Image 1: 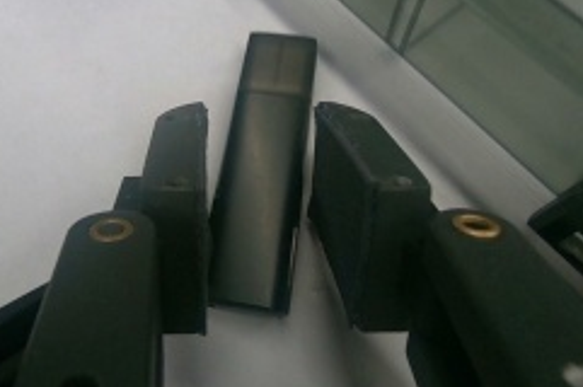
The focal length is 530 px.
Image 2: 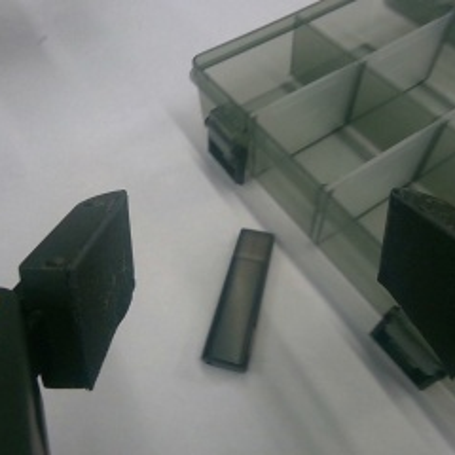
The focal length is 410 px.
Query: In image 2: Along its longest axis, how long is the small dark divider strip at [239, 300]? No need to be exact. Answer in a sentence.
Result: It measures roughly 6 cm.
